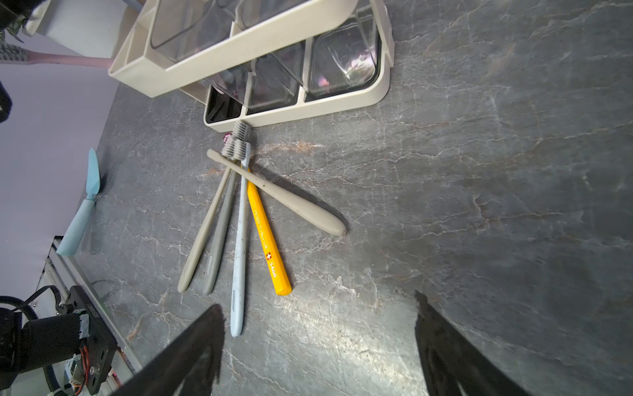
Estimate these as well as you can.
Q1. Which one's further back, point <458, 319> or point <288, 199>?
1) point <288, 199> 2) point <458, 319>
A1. 1

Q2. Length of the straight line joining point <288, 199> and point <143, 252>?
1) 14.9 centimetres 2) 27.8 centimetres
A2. 2

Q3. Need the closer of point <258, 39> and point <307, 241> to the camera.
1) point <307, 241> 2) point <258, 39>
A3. 2

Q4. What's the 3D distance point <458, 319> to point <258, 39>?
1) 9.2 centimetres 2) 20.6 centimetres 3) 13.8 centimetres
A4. 2

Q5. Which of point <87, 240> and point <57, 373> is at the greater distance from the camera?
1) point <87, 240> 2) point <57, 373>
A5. 1

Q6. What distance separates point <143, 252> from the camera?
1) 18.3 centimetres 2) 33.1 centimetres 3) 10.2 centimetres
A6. 2

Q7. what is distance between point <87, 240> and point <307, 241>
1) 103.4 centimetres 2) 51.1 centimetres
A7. 2

